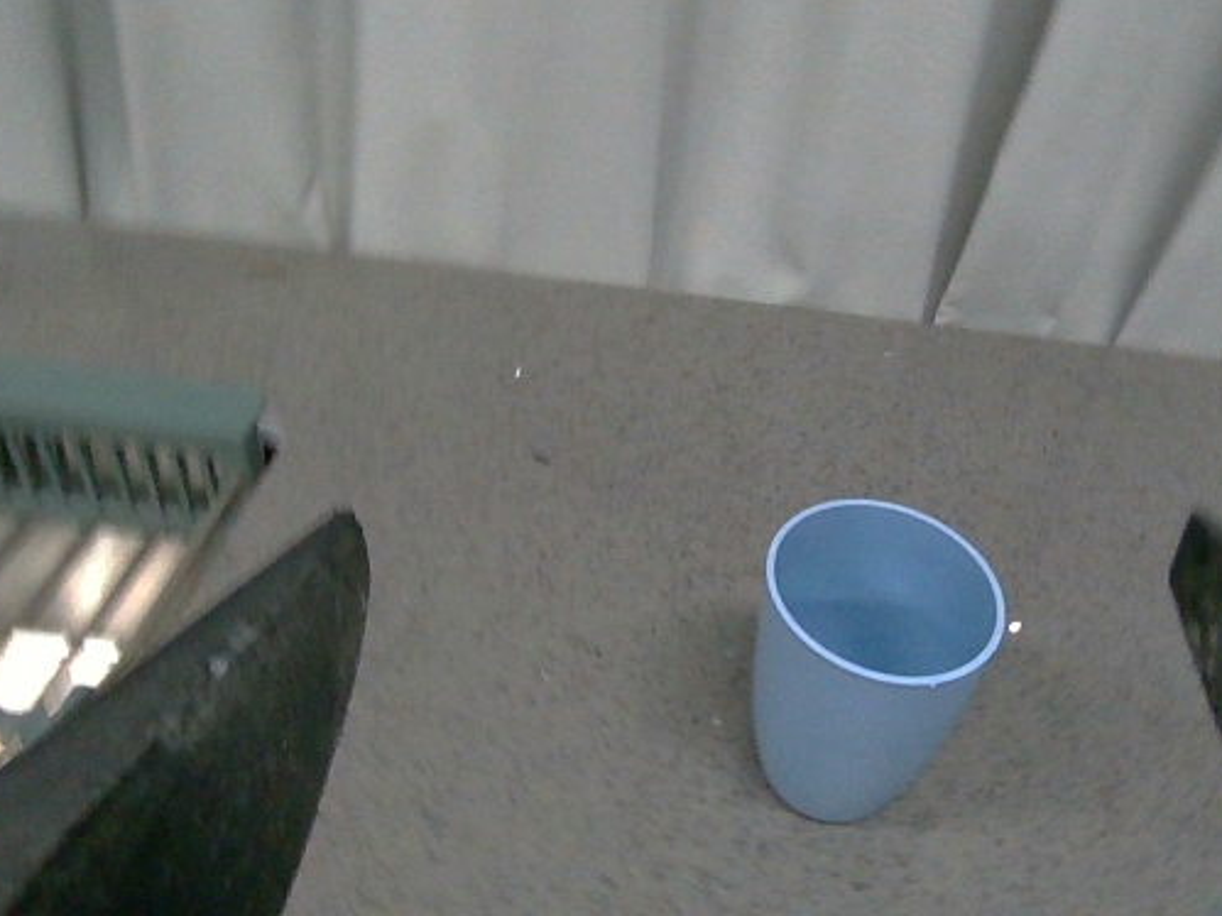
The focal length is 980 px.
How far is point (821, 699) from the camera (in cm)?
31.2
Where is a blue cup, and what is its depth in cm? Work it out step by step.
Pixel: (882, 620)
Edges: (856, 818), (898, 505)
Apparent size = √((898 - 856)² + (818 - 505)²) = 316 px
True size ≈ 11.4 cm
Distance from the camera = focal length · true size / apparent size = 980 · 11.4 / 316 = 35.4 cm
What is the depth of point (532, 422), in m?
0.54
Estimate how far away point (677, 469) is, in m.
0.52
